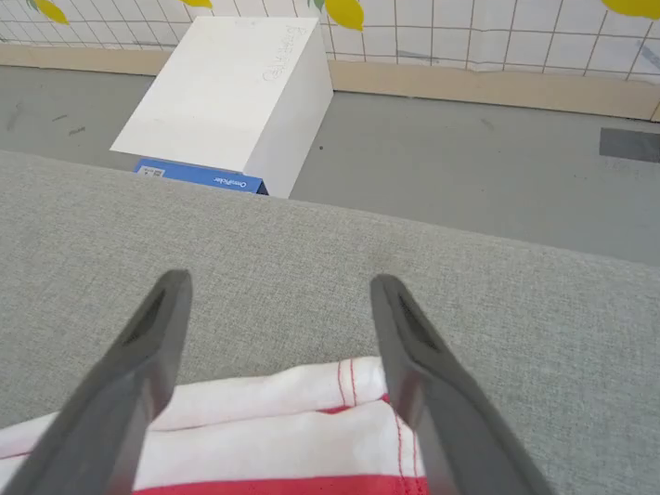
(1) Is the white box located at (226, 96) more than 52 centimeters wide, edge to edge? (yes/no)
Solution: No.
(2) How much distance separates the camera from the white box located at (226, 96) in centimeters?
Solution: 63.7 centimeters.
